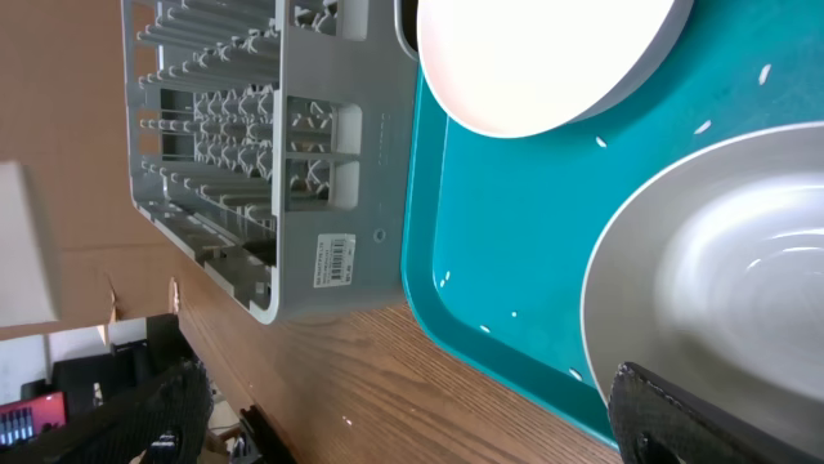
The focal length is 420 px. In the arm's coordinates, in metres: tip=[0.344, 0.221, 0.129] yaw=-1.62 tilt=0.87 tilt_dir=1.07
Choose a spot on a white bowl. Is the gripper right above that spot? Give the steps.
White bowl: pixel (734, 297)
Where the gripper would land: (581, 311)
Gap right in the image ≈ 0.038 m
Gap up in the image ≈ 0.005 m
Image right, in the arm's axes = (cos(yaw), sin(yaw)) = (cos(-1.62), sin(-1.62)) = (-0.049, -0.999)
Image up, in the arm's axes = (-sin(yaw), cos(yaw)) = (0.999, -0.049)
Move = gap right · image right + gap up · image up = 0.038 · (-0.049, -0.999) + 0.005 · (0.999, -0.049) = (0.003, -0.038) m
New position = tip + move = (0.344, 0.221) + (0.003, -0.038) = (0.347, 0.183) m
Distance to move = √(0.003² + (-0.038)²) = 0.038 m
Lined up (within 0.02 m)? 0.038 ≥ 0.02, so no
